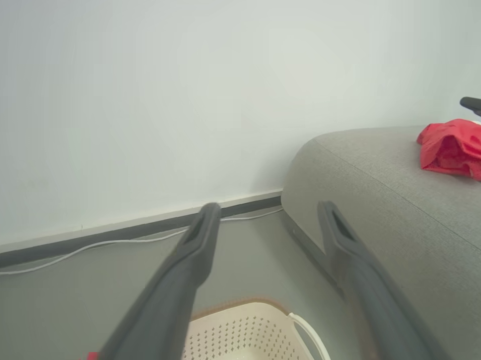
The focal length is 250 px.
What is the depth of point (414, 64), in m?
0.848
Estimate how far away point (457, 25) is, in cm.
82.5
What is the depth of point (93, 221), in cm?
60.9
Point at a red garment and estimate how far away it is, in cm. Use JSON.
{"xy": [463, 149], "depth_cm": 41.8}
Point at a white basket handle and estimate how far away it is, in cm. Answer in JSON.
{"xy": [298, 320], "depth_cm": 39.5}
